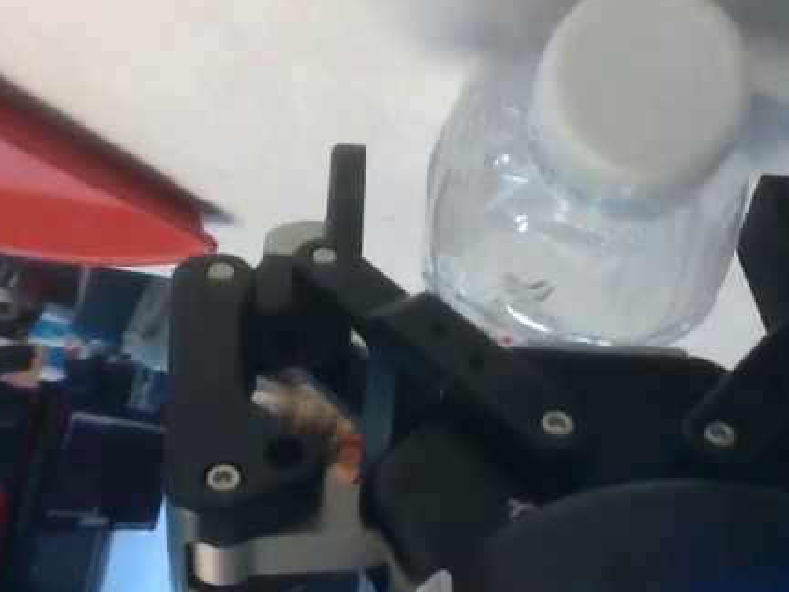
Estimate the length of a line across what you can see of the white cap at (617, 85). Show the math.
Physical span ≈ 3.1 cm
Opposite edges: (540, 68), (745, 113)
Span in pixels = sqrt((745 - 540)^2 + (113 - 68)^2) = 210 px
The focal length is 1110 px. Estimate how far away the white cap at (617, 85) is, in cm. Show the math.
Depth = focal length * physical span / span in pixels = 1110 * 3.1 / 210 = 16.4 cm
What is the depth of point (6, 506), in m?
4.726
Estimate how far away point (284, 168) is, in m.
0.396
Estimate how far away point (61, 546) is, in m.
4.776
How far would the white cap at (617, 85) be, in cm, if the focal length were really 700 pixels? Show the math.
Depth = focal length * physical span / span in pixels = 700 * 3.1 / 210 = 10.3 cm
